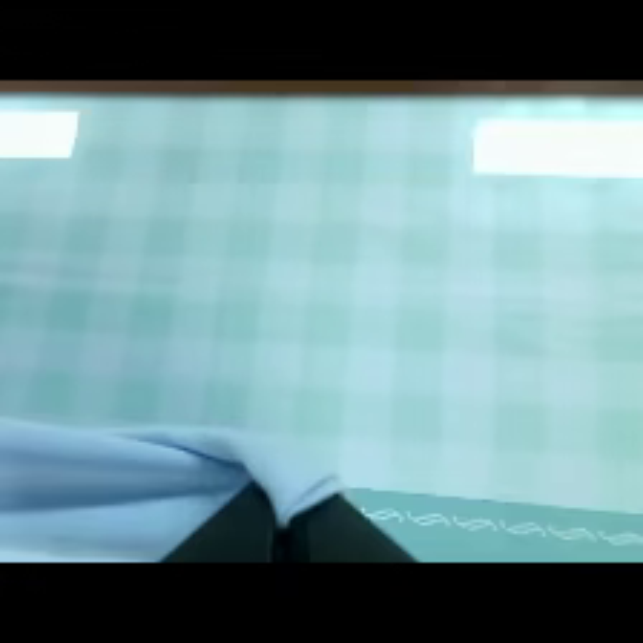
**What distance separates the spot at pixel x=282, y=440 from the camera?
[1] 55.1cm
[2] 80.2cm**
1

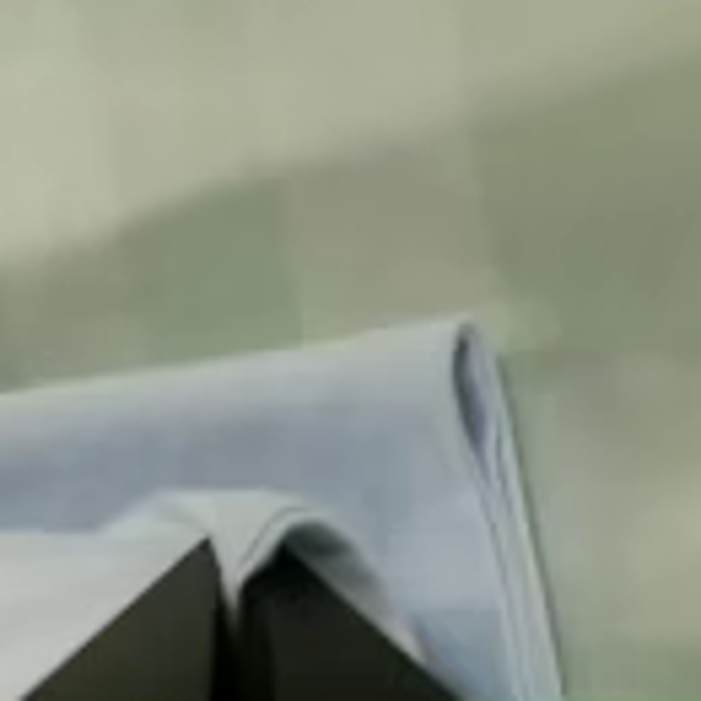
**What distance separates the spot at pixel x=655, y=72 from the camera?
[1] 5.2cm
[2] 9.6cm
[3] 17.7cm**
3

